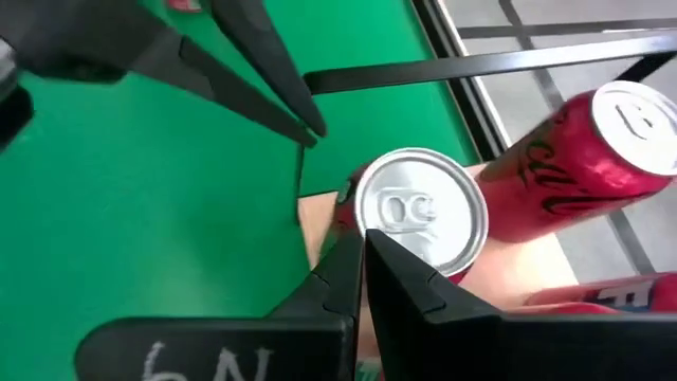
(1) Which is closest to the camera between pixel (99, 252) and pixel (423, 273)?
Solution: Pixel (423, 273).
(2) Please tell me the depth of pixel (412, 145) as seen from the camera. A rough figure will do.
Solution: 347 millimeters.
(3) What's the range from the camera to pixel (407, 112)? A rough figure will do.
Solution: 362 millimeters.
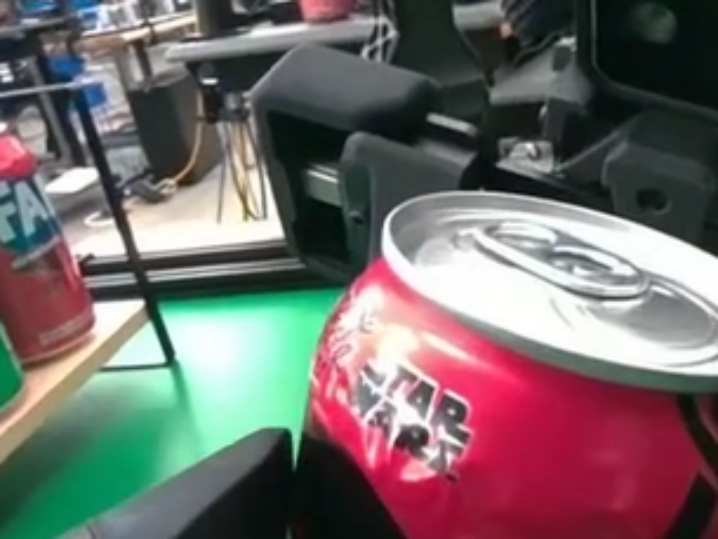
(4) Which is closest to the camera between pixel (627, 3) and pixel (340, 363)?
Solution: Pixel (340, 363).
(5) Please tell me the depth of pixel (17, 52) as seen from the camera. A rough figure will do.
Solution: 4003 millimeters.
(6) What's the range from the camera to pixel (408, 518)? A rough figure will do.
Solution: 77 millimeters.
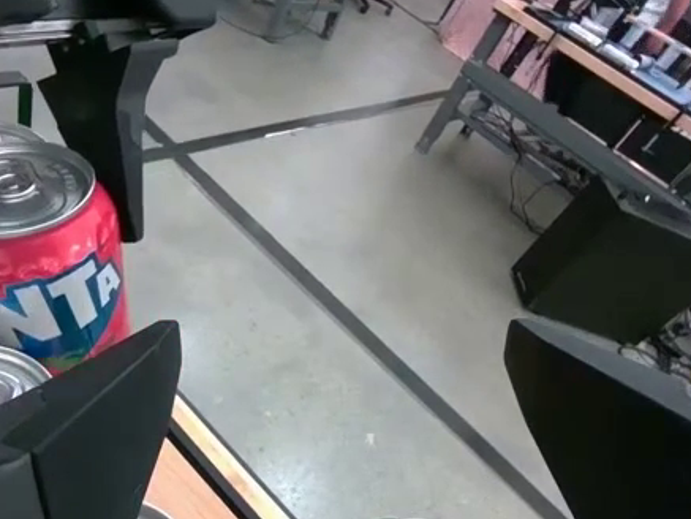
(7) Which is closest to the camera between pixel (509, 473) and pixel (154, 499)?
Solution: Pixel (154, 499).
(8) Please tell me the depth of pixel (388, 78) as seen from the camera. A rough figure will do.
Solution: 3417 millimeters.
(9) What's the range from the camera to pixel (524, 500)? A rough figure will do.
Solution: 1488 millimeters.
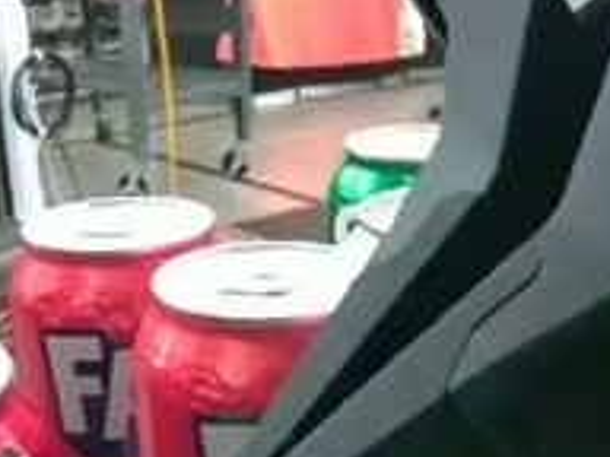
(10) Which is closest to the camera between pixel (293, 192) and pixel (395, 309)?
Solution: Pixel (395, 309).
(11) Please tell me the depth of pixel (519, 23) as seen from the camera. A rough figure will do.
Solution: 122 millimeters.
(12) What's the range from the camera to pixel (335, 68)? A rough figure will do.
Solution: 5707 millimeters.
